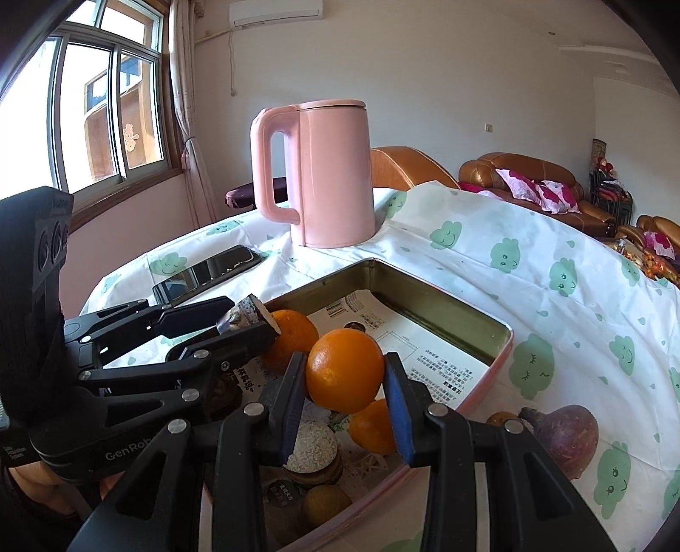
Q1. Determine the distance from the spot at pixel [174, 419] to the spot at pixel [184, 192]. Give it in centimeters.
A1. Roughly 208.5 cm.

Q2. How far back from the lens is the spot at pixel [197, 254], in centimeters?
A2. Roughly 35.4 cm.

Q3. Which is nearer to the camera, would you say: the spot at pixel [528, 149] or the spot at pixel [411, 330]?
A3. The spot at pixel [411, 330], it seems.

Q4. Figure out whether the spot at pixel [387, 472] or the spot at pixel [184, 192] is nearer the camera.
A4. the spot at pixel [387, 472]

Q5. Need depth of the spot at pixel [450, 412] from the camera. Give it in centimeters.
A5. About 7.4 cm.

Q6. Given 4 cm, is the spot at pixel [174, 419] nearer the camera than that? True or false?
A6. false

